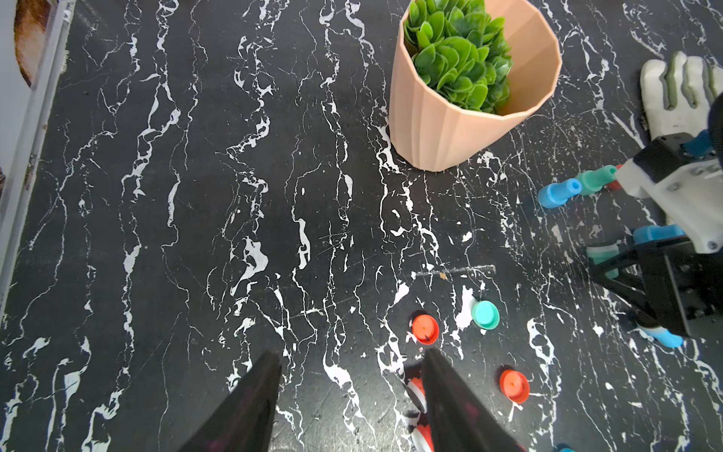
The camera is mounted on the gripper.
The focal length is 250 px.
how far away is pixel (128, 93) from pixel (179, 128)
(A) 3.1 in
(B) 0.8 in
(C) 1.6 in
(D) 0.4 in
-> (A)
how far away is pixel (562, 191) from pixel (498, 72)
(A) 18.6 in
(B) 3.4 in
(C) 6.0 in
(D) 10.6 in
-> (C)
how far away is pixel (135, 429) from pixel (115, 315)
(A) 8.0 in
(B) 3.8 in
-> (B)
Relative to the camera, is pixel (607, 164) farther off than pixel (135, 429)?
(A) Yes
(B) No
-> (A)
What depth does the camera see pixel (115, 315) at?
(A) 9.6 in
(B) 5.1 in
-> (A)
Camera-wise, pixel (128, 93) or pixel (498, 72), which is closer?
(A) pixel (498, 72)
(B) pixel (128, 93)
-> (A)
